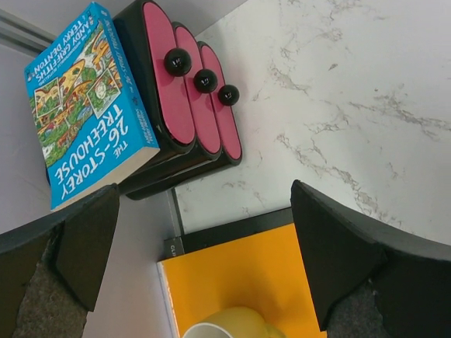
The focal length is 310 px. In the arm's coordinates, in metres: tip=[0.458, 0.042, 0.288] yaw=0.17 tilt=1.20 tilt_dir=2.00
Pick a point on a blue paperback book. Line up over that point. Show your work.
Blue paperback book: at (95, 131)
Where the gripper would land: (330, 211)
Error right in the image ≈ -0.167 m
Error up in the image ≈ 0.074 m
Image right, in the arm's axes = (cos(yaw), sin(yaw)) = (cos(0.17), sin(0.17)) = (0.986, 0.169)
Image up, in the arm's axes = (-sin(yaw), cos(yaw)) = (-0.169, 0.986)
Move = error right · image right + error up · image up = -0.167 · (0.986, 0.169) + 0.074 · (-0.169, 0.986) = (-0.177, 0.045) m
Goal = tip + move = (0.458, 0.042) + (-0.177, 0.045) = (0.281, 0.087) m
Distance to move = √((-0.177)² + 0.045²) = 0.183 m
Lined up already (within 0.02 m)? 0.183 ≥ 0.02, so no
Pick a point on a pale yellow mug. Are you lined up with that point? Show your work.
Pale yellow mug: at (237, 322)
Where the gripper would land: (330, 211)
Error right in the image ≈ -0.095 m
Error up in the image ≈ -0.121 m
Image right, in the arm's axes = (cos(yaw), sin(yaw)) = (cos(0.17), sin(0.17)) = (0.986, 0.169)
Image up, in the arm's axes = (-sin(yaw), cos(yaw)) = (-0.169, 0.986)
Move = error right · image right + error up · image up = -0.095 · (0.986, 0.169) + (-0.121) · (-0.169, 0.986) = (-0.073, -0.135) m
Goal = tip + move = (0.458, 0.042) + (-0.073, -0.135) = (0.385, -0.093) m
Distance to move = √((-0.073)² + (-0.135)²) = 0.153 m
Lined up (within 0.02 m)? 0.153 ≥ 0.02, so no
